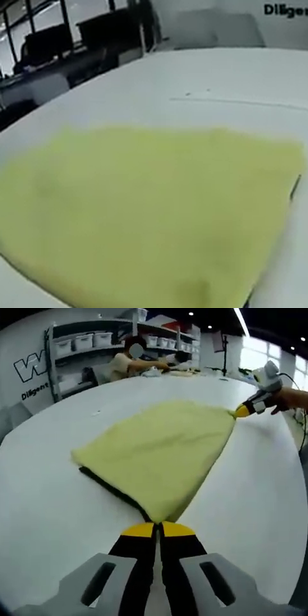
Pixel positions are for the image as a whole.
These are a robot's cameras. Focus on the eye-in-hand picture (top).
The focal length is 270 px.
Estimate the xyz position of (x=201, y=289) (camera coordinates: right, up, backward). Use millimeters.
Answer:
(24, -72, -128)

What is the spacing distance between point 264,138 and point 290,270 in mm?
174

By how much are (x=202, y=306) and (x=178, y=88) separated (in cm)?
45.4

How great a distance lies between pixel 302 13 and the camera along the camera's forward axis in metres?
1.952

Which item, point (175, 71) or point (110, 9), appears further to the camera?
point (110, 9)

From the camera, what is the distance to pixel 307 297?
114mm

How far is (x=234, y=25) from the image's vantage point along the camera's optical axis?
1.846 metres

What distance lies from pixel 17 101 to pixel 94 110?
7.845 feet

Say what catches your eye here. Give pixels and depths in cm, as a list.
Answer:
- garment (134,223): 19.4 cm

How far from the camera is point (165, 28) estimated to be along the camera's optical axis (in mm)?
2375

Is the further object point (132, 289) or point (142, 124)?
point (142, 124)

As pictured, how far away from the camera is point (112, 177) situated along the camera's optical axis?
26.0 cm

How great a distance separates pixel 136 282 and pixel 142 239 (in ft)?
0.114

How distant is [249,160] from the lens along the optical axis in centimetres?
22.8

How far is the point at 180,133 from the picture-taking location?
1.005 ft

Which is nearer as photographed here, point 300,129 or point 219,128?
point 300,129

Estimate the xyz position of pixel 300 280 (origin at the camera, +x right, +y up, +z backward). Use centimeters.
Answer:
(8.3, -7.1, -12.5)

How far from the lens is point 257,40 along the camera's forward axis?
73.08 inches
